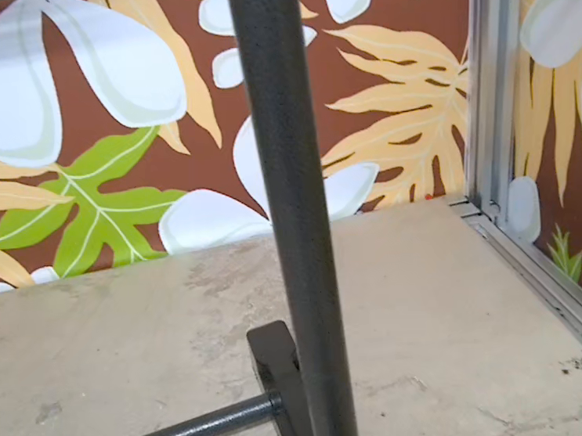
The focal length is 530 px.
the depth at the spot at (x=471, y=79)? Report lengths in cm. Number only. 52.7
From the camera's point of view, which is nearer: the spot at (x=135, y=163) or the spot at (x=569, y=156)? spot at (x=569, y=156)
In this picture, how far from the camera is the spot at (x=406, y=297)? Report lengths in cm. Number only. 38.4
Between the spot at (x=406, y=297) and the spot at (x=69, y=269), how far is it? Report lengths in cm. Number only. 34.7
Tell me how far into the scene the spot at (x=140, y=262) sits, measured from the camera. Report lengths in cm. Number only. 50.1
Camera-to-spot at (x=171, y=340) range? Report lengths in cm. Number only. 38.5
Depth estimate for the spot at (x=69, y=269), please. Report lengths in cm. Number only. 54.2
